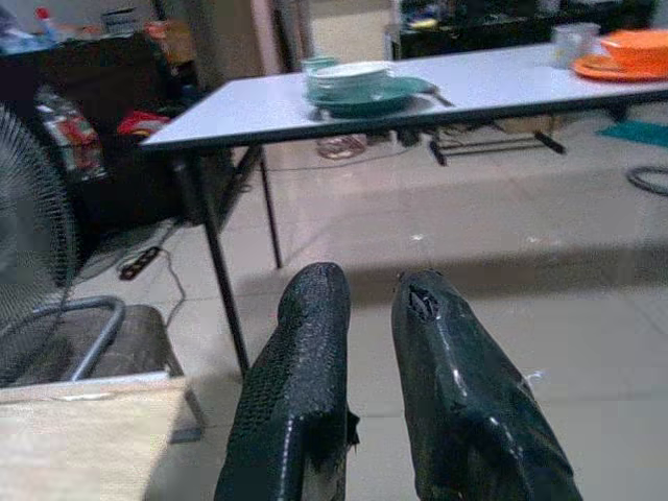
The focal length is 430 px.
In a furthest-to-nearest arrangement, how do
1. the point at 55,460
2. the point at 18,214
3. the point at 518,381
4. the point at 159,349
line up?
the point at 159,349
the point at 18,214
the point at 55,460
the point at 518,381

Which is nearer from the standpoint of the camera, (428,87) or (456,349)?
(456,349)

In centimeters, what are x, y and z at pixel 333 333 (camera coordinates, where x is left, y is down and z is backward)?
(0.1, 1.4, -7.1)

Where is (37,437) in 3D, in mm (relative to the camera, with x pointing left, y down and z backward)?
(178, 111, -250)

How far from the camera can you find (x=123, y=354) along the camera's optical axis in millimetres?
711

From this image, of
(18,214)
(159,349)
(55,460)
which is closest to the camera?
(55,460)

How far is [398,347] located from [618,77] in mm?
876

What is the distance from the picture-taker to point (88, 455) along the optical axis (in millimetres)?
236

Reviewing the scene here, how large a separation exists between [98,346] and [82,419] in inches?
20.02

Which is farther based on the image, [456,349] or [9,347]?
[9,347]

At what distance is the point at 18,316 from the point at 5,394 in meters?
0.377

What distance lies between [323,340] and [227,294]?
91.2 cm

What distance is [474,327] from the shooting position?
71 millimetres

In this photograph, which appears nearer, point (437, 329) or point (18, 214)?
point (437, 329)

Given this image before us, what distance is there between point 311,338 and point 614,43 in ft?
3.041

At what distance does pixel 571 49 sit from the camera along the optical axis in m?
0.882

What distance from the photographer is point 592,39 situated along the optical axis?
0.885m

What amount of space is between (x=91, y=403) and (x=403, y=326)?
26.2cm

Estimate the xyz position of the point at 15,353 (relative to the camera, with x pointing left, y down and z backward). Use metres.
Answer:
(0.470, 0.149, -0.614)

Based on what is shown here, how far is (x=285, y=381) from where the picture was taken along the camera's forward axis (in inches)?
2.44

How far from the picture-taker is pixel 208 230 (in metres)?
0.873

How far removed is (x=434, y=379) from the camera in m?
0.064

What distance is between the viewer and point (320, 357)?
0.213ft
